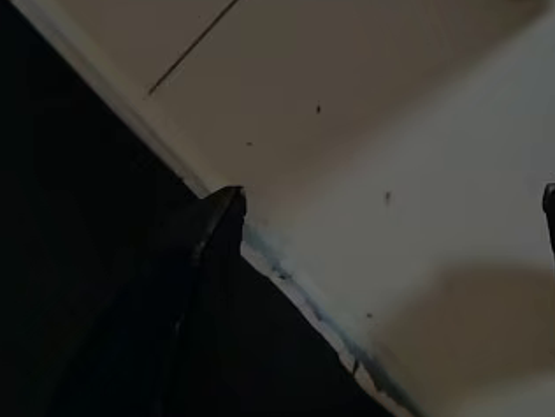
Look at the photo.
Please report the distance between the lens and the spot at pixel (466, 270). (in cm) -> The estimated depth of the spot at pixel (466, 270) from the camera is 66.4 cm.
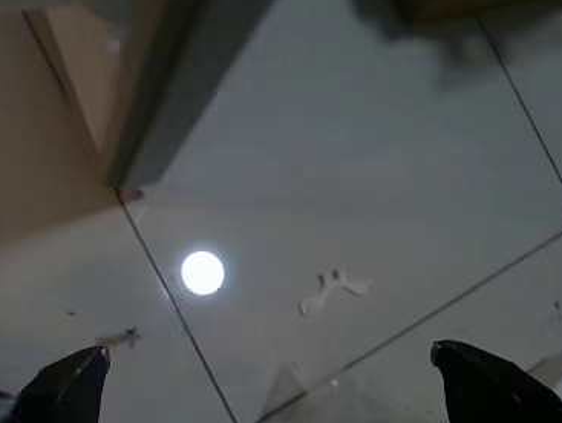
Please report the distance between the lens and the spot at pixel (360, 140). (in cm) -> The estimated depth of the spot at pixel (360, 140) from the camera is 85.6 cm.
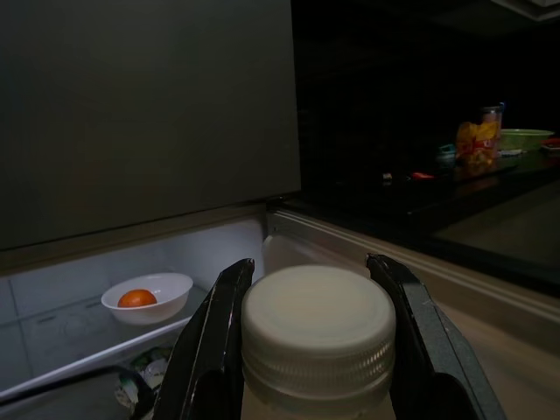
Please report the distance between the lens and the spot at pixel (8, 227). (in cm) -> The estimated depth of the spot at pixel (8, 227) from the camera is 33.3 cm.
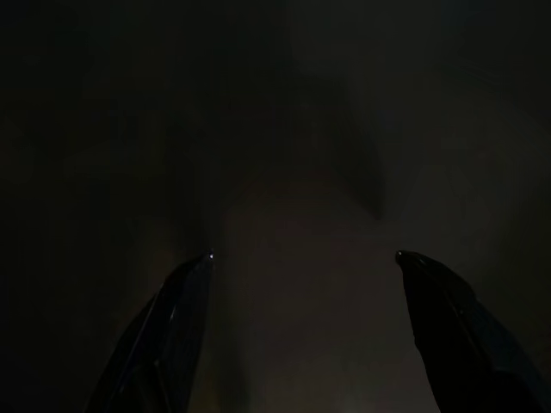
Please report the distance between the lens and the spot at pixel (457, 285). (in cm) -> The estimated depth of the spot at pixel (457, 285) from the camera is 8.5 cm.
